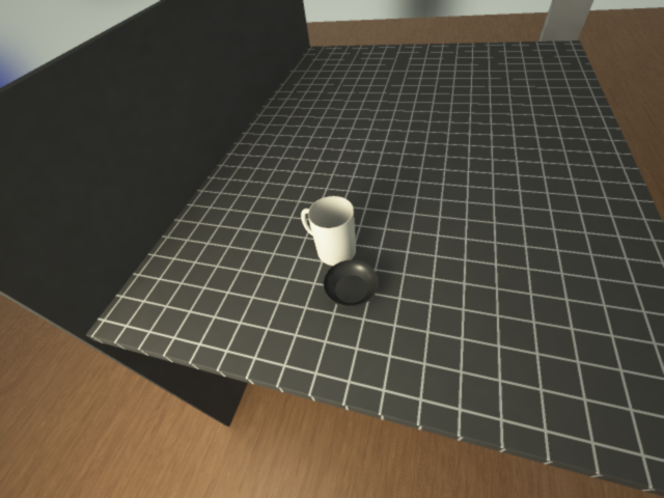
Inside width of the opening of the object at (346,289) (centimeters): 10.7 cm
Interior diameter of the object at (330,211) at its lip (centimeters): 8.8 cm
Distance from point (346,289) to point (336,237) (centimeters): 11.2 cm
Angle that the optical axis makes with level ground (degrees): 50°
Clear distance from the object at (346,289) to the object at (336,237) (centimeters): 1.2 cm
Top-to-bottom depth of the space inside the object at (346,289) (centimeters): 2.6 cm
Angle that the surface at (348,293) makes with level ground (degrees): 0°
